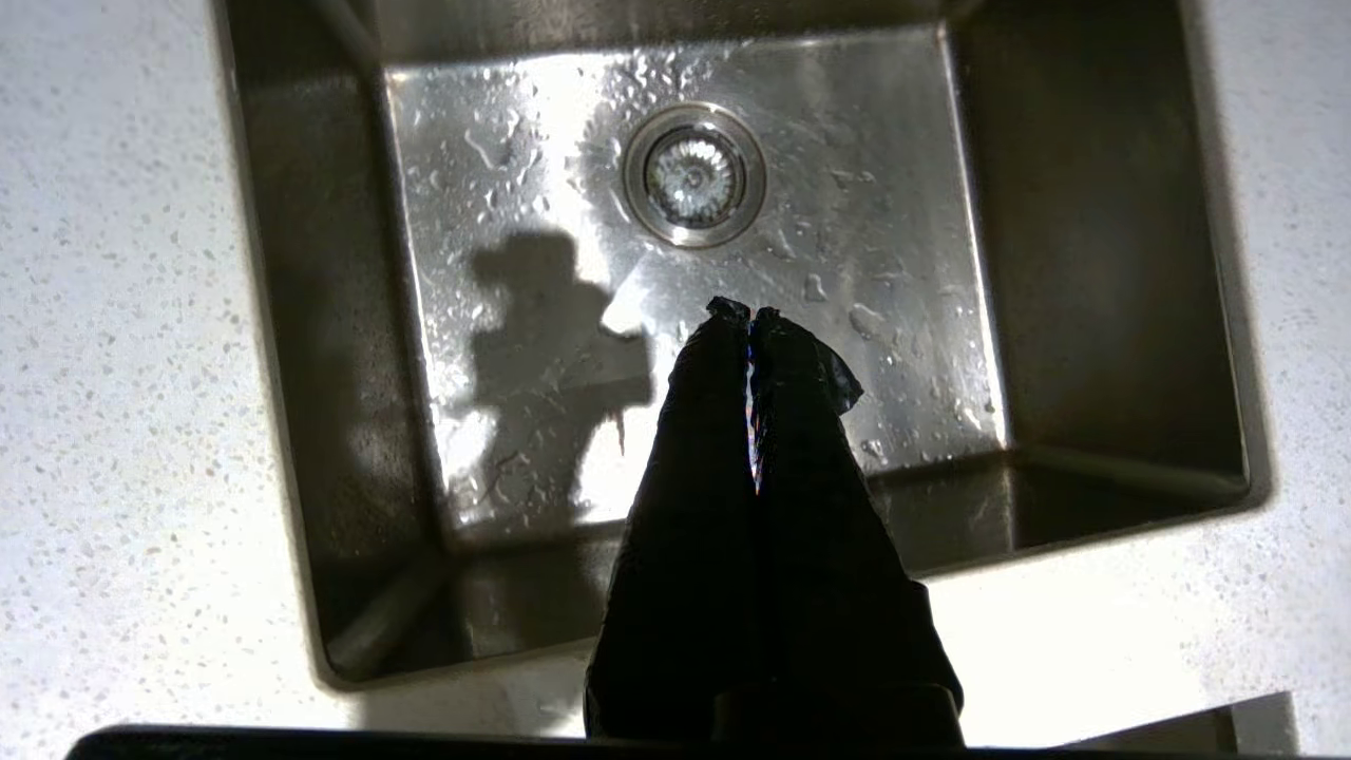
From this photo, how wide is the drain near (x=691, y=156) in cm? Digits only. 11.2
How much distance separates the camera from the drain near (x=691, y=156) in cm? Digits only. 54.8
